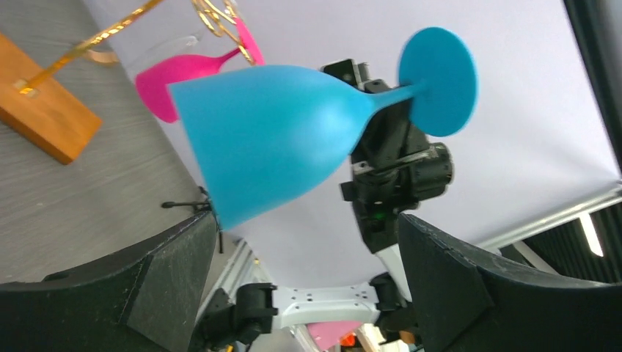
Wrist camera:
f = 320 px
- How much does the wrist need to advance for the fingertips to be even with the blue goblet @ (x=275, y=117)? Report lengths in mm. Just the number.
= 30
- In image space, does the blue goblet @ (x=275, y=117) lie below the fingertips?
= no
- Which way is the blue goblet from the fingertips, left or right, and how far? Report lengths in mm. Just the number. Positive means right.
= -13
